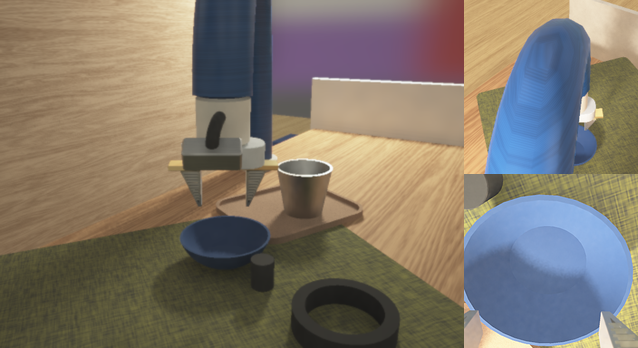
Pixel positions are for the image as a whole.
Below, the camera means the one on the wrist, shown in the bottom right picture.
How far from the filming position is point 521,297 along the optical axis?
0.181m

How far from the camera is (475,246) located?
142 mm

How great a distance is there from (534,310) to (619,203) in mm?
109

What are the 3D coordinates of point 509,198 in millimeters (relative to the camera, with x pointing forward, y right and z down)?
(153, -30, -45)

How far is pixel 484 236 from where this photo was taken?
0.466 ft

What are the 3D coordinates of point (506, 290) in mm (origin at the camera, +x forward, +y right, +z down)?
(175, -36, 24)

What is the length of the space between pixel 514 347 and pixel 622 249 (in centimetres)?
15.2

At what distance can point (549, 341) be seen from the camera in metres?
0.169

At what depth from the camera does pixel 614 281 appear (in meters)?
0.154

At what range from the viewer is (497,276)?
169 mm

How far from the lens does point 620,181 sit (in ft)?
0.474

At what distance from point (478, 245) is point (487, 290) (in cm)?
3.9

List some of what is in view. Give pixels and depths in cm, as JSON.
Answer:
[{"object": "cylinder", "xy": [468, 180], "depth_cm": 11.5}, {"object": "bowl", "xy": [544, 269], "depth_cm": 17.4}]

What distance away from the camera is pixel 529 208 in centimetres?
13.5
